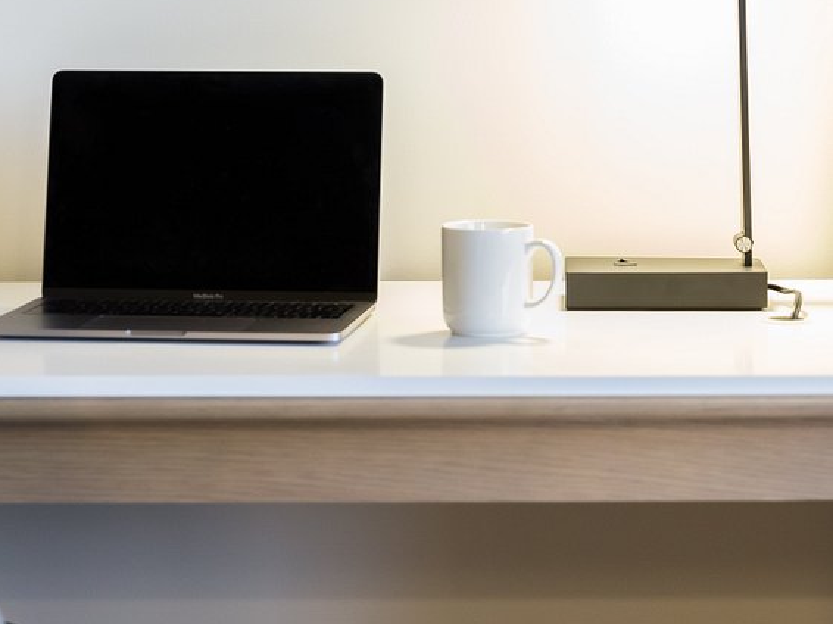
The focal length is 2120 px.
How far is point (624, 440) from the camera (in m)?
1.540
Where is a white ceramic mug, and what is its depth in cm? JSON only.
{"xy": [492, 277], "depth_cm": 164.5}
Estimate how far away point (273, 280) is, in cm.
180.9
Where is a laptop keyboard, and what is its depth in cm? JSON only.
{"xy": [200, 309], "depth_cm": 173.6}
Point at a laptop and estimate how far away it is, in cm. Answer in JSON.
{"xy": [209, 208], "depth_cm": 182.9}
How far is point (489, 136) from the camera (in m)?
1.977
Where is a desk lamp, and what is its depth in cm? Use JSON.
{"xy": [686, 273], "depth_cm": 177.3}
